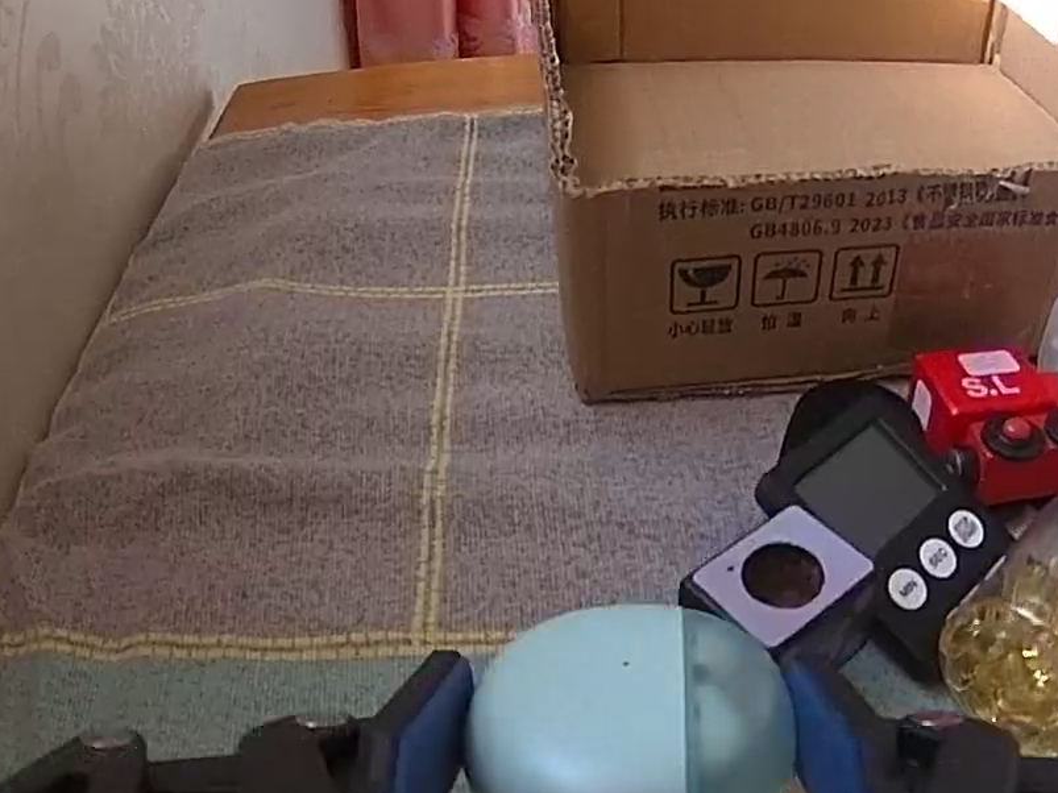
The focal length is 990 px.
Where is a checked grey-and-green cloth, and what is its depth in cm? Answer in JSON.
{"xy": [324, 456], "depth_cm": 29.1}
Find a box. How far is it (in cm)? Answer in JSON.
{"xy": [763, 195], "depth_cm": 26.1}
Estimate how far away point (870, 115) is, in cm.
43.4
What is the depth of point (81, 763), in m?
0.09
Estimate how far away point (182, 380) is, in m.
0.31
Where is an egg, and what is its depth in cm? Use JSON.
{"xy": [631, 737], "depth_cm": 13.0}
